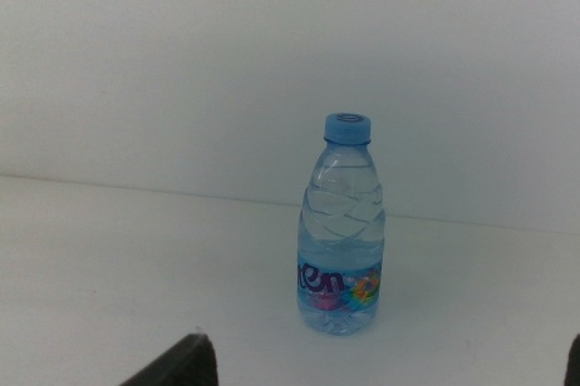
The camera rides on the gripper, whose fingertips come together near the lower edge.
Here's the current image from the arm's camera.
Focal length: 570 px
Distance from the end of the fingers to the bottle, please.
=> 28 cm in a straight line.
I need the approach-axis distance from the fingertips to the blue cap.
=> Around 28 cm to go.
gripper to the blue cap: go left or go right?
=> The answer is left.
